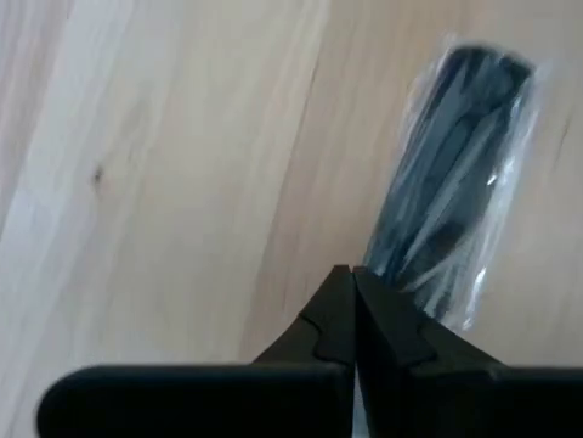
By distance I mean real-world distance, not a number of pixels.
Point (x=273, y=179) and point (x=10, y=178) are 0.097 m apart.
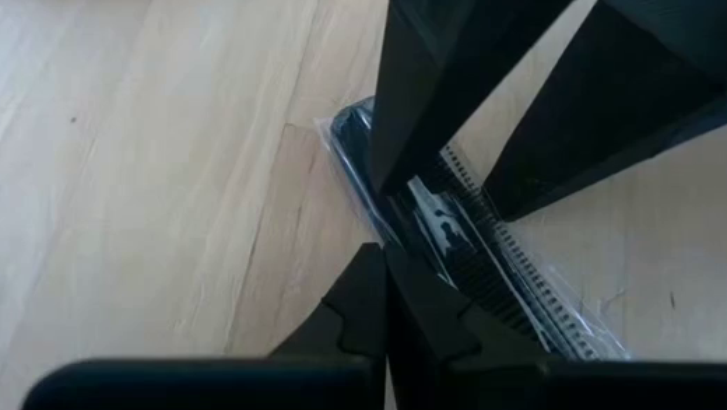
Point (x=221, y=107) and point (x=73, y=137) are 0.038 m apart.
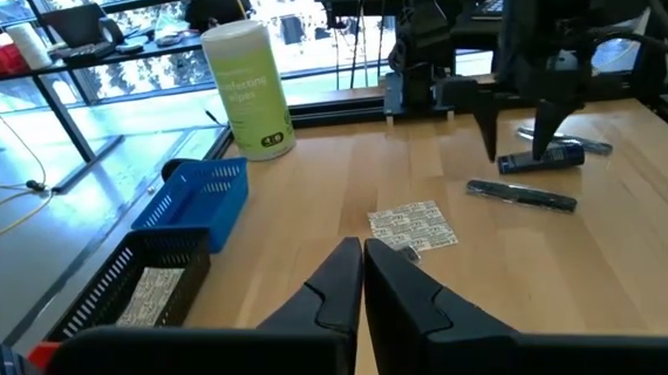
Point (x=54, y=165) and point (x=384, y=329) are 3.543 m apart.
